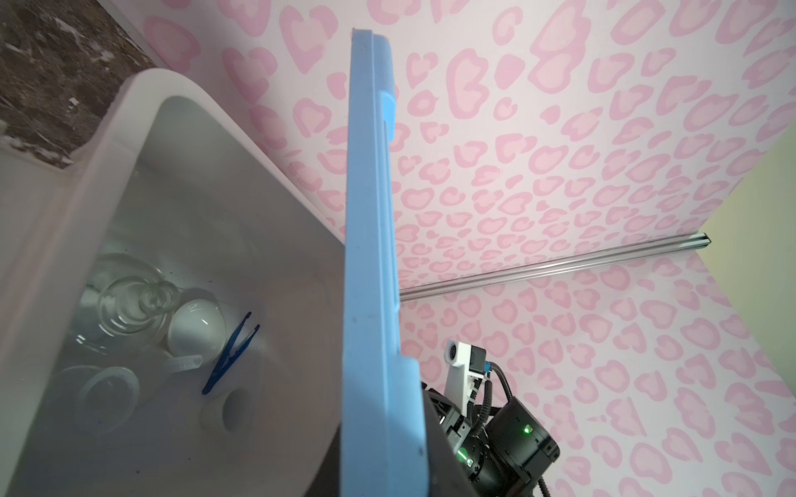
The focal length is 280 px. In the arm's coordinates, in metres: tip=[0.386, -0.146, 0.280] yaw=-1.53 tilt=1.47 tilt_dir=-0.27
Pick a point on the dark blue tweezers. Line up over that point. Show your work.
Dark blue tweezers: pixel (230, 354)
Going straight down, the gripper lands: left of the image
Error right in the image ~ 0.162 m
Error up in the image ~ 0.131 m
Image right, in the arm's axes = (cos(yaw), sin(yaw)) = (cos(-1.53), sin(-1.53)) = (0.041, -0.999)
Image up, in the arm's axes = (-sin(yaw), cos(yaw)) = (0.999, 0.041)
Move = error right * image right + error up * image up = 0.162 * (0.041, -0.999) + 0.131 * (0.999, 0.041) = (0.138, -0.156) m
Target = tip + move = (0.386, -0.146) + (0.138, -0.156) = (0.524, -0.302) m
Length of the move = sqrt(0.138**2 + (-0.156)**2) = 0.208 m
Lined up to begin with (within 0.02 m)? 0.208 >= 0.02, so no
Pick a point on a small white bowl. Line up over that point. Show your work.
Small white bowl: pixel (195, 330)
Going straight down, the gripper lands: left of the image
Error right in the image ~ 0.106 m
Error up in the image ~ 0.134 m
Image right, in the arm's axes = (cos(yaw), sin(yaw)) = (cos(-1.53), sin(-1.53)) = (0.041, -0.999)
Image up, in the arm's axes = (-sin(yaw), cos(yaw)) = (0.999, 0.041)
Move = error right * image right + error up * image up = 0.106 * (0.041, -0.999) + 0.134 * (0.999, 0.041) = (0.138, -0.100) m
Target = tip + move = (0.386, -0.146) + (0.138, -0.100) = (0.524, -0.246) m
Length of the move = sqrt(0.138**2 + (-0.100)**2) = 0.170 m
Lined up to begin with (within 0.02 m)? 0.170 >= 0.02, so no
